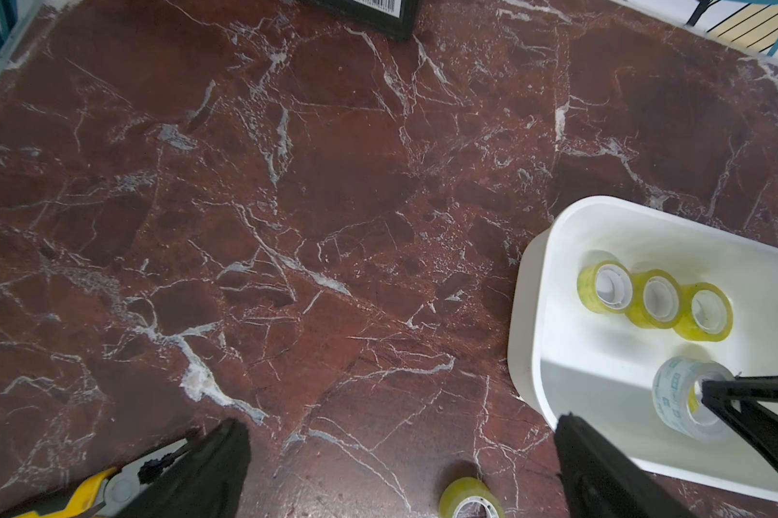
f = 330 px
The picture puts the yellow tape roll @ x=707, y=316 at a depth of 288 mm.
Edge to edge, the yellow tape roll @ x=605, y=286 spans 47 mm.
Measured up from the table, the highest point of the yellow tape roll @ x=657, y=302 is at 21 mm.
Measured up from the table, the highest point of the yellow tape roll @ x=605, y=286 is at 21 mm.
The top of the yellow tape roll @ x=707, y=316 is 21 mm above the table.
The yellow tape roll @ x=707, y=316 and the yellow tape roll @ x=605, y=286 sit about 93 mm from each other.
